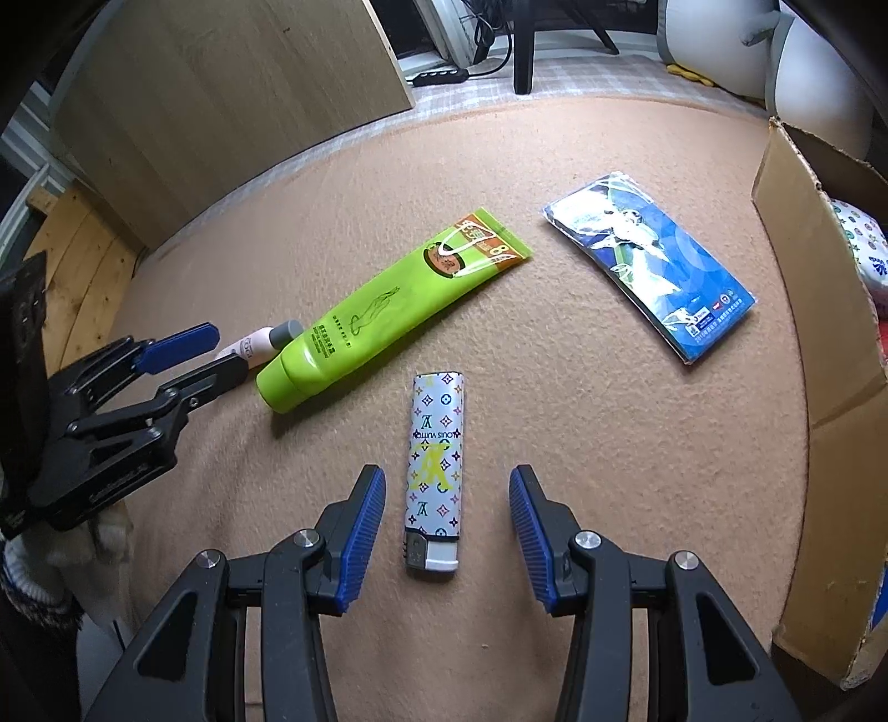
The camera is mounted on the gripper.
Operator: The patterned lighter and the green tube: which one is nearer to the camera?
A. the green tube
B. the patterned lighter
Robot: B.
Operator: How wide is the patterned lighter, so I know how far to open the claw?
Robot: 2.1 cm
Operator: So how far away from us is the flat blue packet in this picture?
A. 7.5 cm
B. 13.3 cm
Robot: B.
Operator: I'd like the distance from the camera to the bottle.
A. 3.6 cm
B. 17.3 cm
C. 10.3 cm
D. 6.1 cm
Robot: B.
